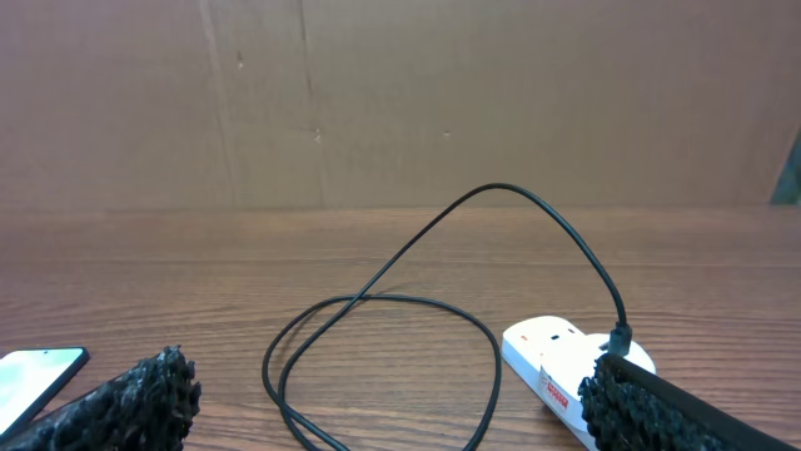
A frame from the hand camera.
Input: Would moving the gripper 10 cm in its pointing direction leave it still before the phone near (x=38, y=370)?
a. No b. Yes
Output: b. Yes
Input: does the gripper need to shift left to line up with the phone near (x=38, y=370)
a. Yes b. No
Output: a. Yes
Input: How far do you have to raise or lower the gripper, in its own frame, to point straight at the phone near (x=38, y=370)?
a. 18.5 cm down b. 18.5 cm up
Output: a. 18.5 cm down
